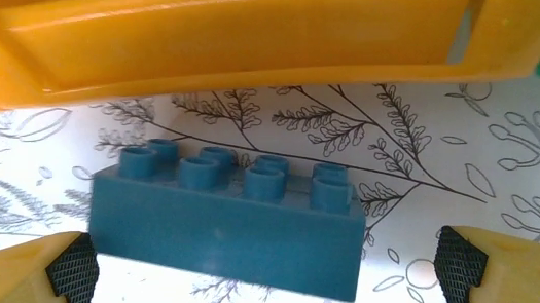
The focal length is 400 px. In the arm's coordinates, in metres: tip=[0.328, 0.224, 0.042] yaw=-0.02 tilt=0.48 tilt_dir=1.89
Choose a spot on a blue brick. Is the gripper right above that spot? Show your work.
Blue brick: at (227, 230)
Spot straight below the gripper: (266, 248)
Offset right in the image ≈ -0.008 m
Offset up in the image ≈ 0.006 m
Image right, in the arm's axes = (cos(yaw), sin(yaw)) = (cos(-0.02), sin(-0.02)) = (1.000, -0.020)
Image up, in the arm's axes = (-sin(yaw), cos(yaw)) = (0.020, 1.000)
Move = offset right · image right + offset up · image up = -0.008 · (1.000, -0.020) + 0.006 · (0.020, 1.000) = (-0.008, 0.006) m
Target = tip + move = (0.328, 0.224) + (-0.008, 0.006) = (0.320, 0.230) m
Length of the move = √((-0.008)² + 0.006²) = 0.010 m
Lined up (within 0.02 m)? 0.010 < 0.02, so yes
